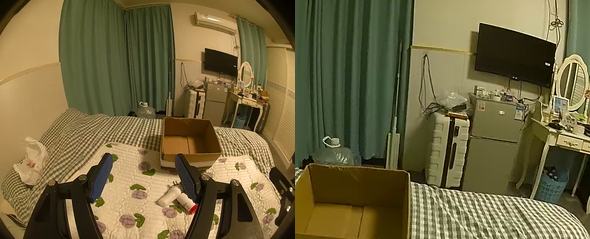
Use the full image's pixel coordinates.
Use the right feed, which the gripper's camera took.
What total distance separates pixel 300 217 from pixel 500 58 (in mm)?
2033

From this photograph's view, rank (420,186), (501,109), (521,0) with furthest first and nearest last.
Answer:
(521,0) > (501,109) > (420,186)

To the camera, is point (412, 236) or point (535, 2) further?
point (535, 2)

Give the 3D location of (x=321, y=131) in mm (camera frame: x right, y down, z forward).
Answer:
(-1161, 86, 2249)

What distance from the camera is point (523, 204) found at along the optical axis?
66.0 centimetres

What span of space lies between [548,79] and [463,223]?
198.1cm

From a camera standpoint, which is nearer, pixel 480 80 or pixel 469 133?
pixel 469 133

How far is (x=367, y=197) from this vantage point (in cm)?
50.5

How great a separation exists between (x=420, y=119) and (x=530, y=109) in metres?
1.027

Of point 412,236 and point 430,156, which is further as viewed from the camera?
point 430,156

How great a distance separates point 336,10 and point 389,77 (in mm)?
843

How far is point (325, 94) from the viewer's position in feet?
7.247

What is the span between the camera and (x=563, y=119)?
2.008 m

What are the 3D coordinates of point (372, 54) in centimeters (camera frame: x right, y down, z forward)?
(-59.7, -61.1, 217.6)

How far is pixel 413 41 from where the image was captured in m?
2.167

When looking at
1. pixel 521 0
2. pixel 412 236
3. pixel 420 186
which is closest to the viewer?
pixel 412 236

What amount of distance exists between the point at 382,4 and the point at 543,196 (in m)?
2.180

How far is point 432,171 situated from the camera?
194.1cm

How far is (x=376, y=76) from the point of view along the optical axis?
7.334ft

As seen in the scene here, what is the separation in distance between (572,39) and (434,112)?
1.529 m

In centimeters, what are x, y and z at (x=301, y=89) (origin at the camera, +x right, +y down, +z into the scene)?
(-121.0, -33.1, 198.8)

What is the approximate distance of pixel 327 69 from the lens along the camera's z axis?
7.111ft

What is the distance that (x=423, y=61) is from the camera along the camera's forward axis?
219.4 cm
